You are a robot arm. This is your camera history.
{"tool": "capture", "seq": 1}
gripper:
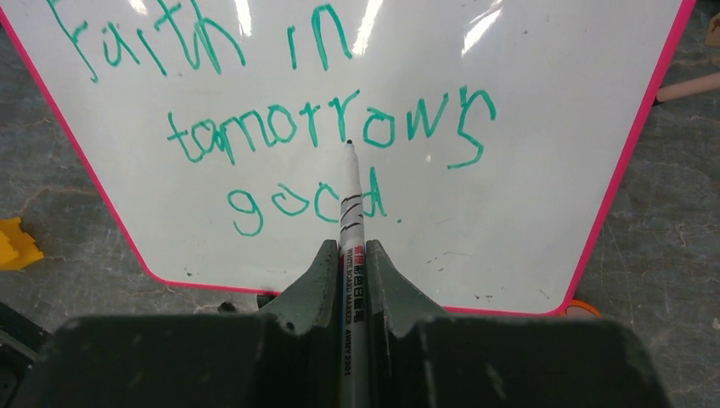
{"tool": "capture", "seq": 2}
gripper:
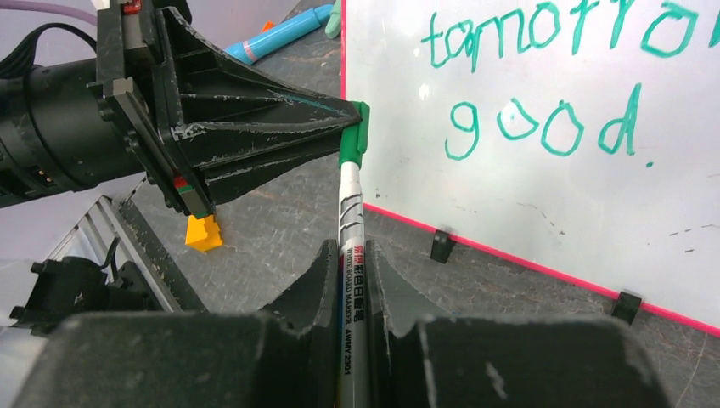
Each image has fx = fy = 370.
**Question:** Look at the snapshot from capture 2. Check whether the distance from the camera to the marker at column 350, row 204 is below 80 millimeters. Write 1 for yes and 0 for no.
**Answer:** 0

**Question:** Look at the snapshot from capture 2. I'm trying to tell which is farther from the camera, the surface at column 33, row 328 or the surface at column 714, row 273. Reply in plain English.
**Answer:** That's the surface at column 33, row 328.

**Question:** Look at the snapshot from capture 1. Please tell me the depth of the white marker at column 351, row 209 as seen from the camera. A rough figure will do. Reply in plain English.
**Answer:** I'd estimate 145 millimeters.

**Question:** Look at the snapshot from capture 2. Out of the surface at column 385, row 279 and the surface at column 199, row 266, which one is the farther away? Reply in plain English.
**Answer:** Farther: the surface at column 199, row 266

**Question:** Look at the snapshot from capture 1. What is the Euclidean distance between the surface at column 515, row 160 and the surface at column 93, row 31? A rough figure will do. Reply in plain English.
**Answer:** Roughly 296 millimeters in a straight line.

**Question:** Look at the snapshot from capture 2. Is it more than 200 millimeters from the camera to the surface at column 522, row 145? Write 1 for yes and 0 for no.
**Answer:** 1

